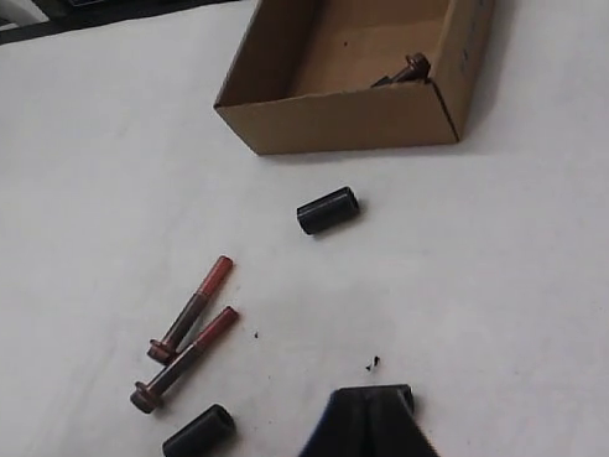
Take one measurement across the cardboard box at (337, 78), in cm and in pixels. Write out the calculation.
Physical size ~ 15.2 cm
Edge pixels: (225, 78), (478, 78)
Apparent size = 478 - 225 = 253 px
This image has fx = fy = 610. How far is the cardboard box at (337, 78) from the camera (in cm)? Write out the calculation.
Depth = focal length * physical size / apparent size = 610 * 15.2 / 253 = 36.6 cm
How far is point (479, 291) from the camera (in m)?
0.292
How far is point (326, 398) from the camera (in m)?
0.297
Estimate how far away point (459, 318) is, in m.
0.289
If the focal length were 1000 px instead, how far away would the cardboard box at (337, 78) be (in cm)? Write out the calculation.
Depth = focal length * physical size / apparent size = 1000 * 15.2 / 253 = 60.1 cm
